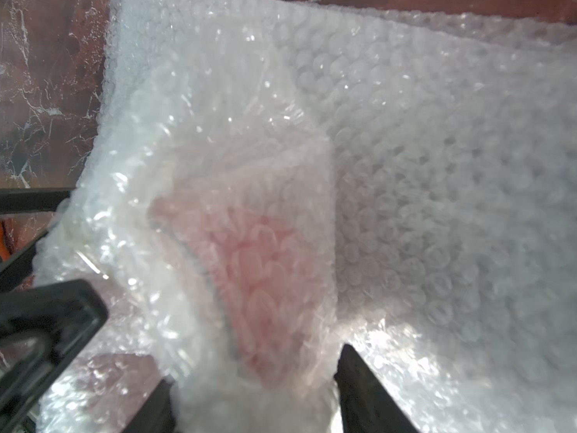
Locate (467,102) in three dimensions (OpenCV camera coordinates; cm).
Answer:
(7.6, -4.6, 11.7)

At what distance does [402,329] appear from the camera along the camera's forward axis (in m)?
0.135

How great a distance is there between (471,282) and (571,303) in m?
0.031

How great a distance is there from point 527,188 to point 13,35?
1.765 feet

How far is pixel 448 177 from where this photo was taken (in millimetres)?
121

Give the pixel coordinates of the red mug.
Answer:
[249, 261]

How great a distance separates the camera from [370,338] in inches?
5.55

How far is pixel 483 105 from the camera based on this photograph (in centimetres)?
11.5

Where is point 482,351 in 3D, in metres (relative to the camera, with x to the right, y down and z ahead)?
(0.084, 0.054, 0.123)

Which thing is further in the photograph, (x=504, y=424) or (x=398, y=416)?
(x=504, y=424)

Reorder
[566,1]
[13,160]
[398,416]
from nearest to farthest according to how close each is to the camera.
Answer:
1. [398,416]
2. [566,1]
3. [13,160]

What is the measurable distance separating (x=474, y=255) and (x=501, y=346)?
37 mm

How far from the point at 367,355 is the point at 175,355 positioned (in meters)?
0.108

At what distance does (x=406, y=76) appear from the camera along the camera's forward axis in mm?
125

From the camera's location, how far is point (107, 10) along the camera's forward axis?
22.0cm

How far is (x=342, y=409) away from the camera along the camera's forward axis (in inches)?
3.60

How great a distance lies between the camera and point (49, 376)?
69 millimetres

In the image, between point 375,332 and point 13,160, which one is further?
point 13,160
